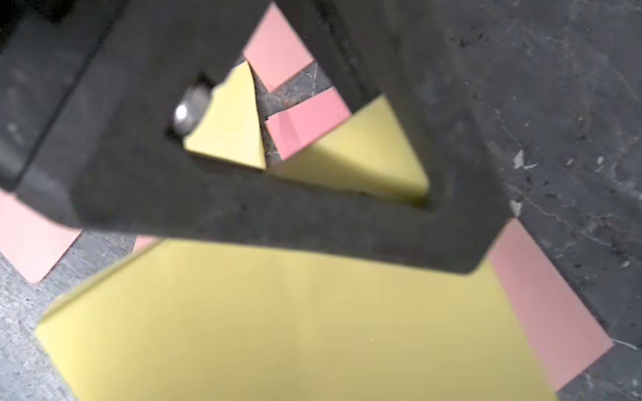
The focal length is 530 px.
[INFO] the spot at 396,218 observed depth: 9.5 centimeters
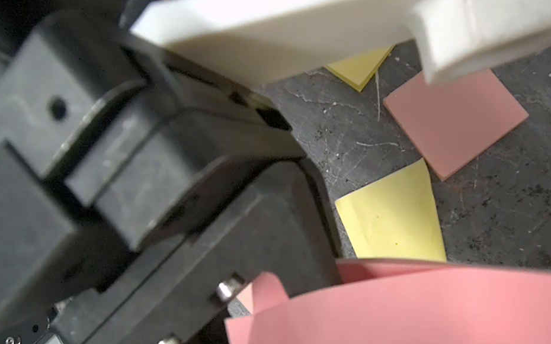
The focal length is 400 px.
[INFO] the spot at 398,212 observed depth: 29.0 centimeters
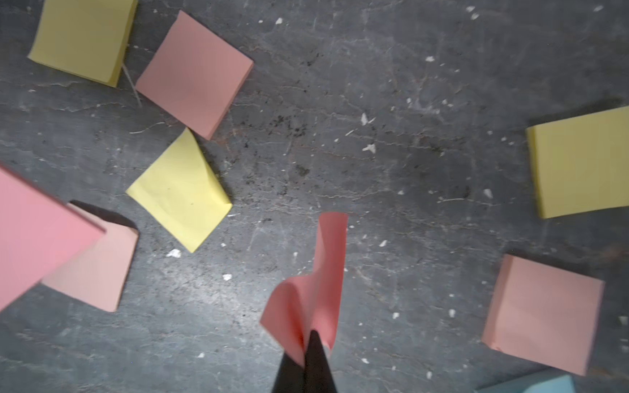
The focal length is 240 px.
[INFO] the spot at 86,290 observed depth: 21.2 centimeters
